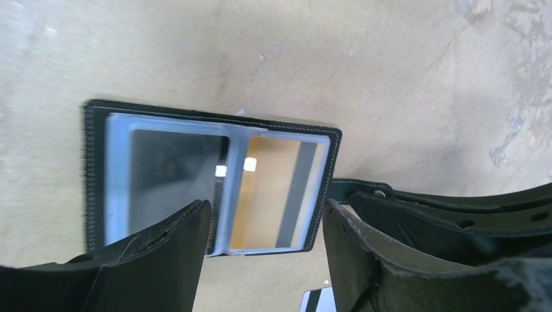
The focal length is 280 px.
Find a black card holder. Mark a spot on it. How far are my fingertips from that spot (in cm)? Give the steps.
Where the fingertips would meet: at (265, 206), depth ~ 14.8 cm
Black card holder: at (171, 156), depth ~ 16.2 cm
Forward = object depth - fingertip depth = 16.2 - 14.8 = 1.4 cm
Right of the fingertips ~ -5.5 cm
Down from the fingertips ~ -2.6 cm
Total distance = sqrt(forward**2 + right**2 + down**2) = sqrt(1.4**2 + (-5.5)**2 + (-2.6)**2) = 6.2 cm
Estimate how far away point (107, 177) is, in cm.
15.4
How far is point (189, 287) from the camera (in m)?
0.113
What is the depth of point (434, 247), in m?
0.176
